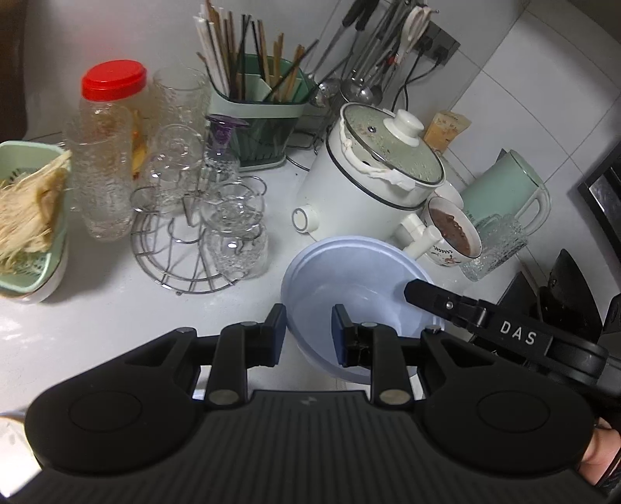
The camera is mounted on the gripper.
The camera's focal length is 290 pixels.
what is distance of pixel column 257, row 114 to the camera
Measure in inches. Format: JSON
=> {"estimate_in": 14.9}
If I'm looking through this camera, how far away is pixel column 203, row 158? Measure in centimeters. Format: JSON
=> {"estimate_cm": 28.7}
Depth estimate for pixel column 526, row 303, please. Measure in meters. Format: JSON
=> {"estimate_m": 0.616}
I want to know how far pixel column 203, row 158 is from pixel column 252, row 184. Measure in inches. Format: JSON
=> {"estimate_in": 7.1}
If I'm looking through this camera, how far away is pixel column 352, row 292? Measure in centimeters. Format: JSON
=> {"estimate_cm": 23.0}
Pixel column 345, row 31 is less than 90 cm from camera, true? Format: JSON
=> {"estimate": true}
